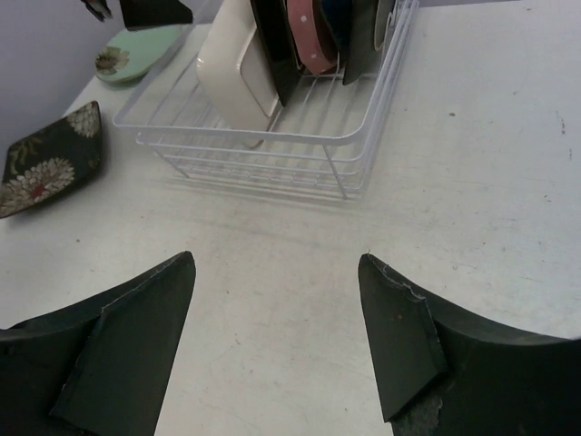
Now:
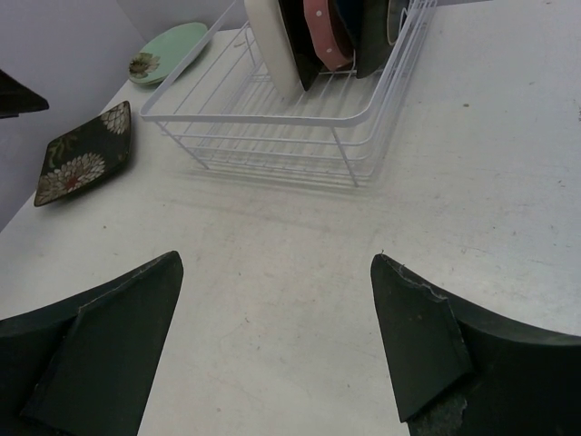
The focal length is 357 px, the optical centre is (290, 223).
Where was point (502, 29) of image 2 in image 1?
[485, 35]
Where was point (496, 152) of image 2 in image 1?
[483, 164]
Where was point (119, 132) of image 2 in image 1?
[88, 135]
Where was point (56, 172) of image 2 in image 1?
[20, 179]
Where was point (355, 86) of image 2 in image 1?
[340, 92]
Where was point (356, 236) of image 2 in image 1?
[347, 252]
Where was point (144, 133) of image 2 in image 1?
[116, 137]
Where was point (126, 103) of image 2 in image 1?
[95, 103]
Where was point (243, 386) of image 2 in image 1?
[237, 412]
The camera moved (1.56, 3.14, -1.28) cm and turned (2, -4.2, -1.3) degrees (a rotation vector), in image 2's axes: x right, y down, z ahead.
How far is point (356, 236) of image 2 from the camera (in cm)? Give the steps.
Match in image 1: (347, 252)
Lens distortion: small
Corrected for the turn = (347, 252) rotated by (-2, 4.2, 1.3) degrees = (374, 267)
Disparity in y = 267 − 236 = 31 px
Pixels from centre = 267 − 223 = 44 px
Depth = (focal length × move down − pixels from centre × move ahead) / disparity = (357 × 3.14 − 44 × (-1.28)) / 31 = (1120.98 − (-56.32)) / 31 = 1177.3 / 31 = 38.0 cm
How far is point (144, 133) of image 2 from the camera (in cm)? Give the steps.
Match in image 1: (116, 137)
Lens distortion: small
Corrected for the turn = (116, 137) rotated by (-2, 4.2, 1.3) degrees = (150, 149)
Disparity in y = 149 − 133 = 16 px
Pixels from centre = 149 − 223 = -74 px
Depth = (focal length × move down − pixels from centre × move ahead) / disparity = (357 × 3.14 − (-74) × (-1.28)) / 16 = (1120.98 − 94.72) / 16 = 1026.26 / 16 = 64.1 cm
